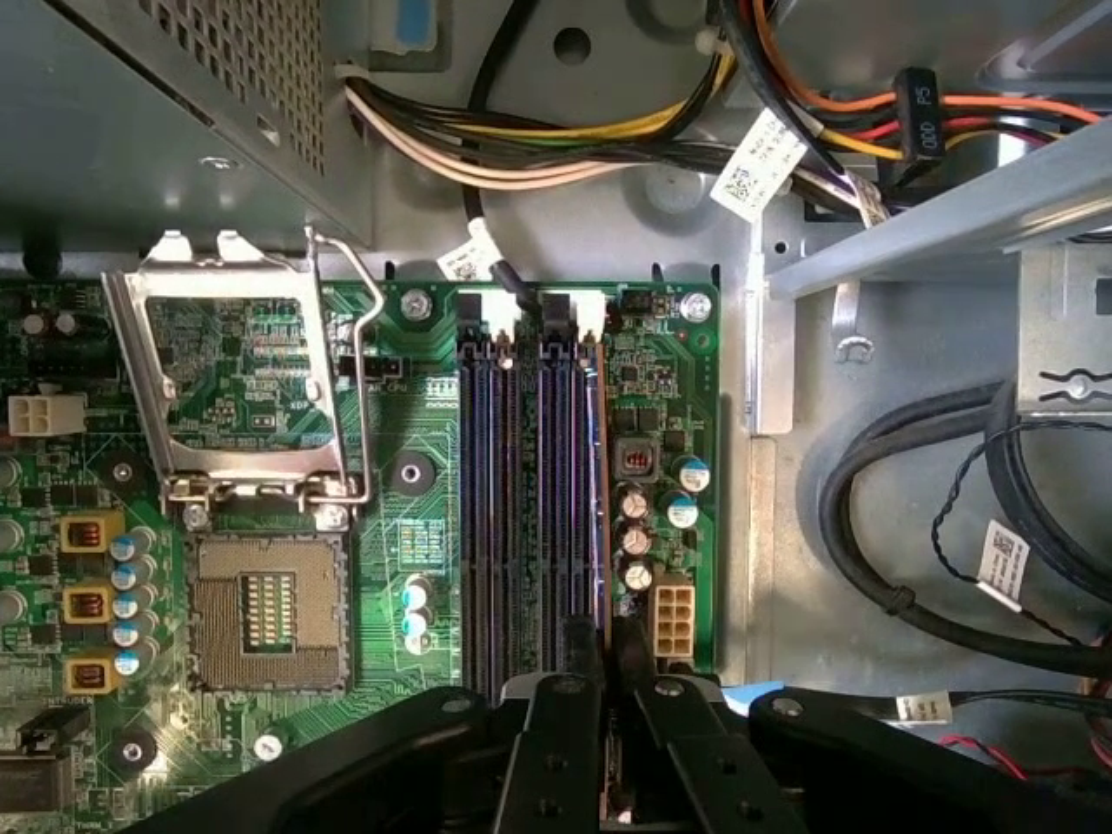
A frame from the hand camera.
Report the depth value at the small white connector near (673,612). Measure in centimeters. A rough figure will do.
17
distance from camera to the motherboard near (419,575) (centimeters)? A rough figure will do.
18
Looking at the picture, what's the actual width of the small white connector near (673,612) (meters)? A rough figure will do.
0.01
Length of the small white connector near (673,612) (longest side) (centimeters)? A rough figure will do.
2
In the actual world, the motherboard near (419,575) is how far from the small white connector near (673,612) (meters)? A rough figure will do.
0.07
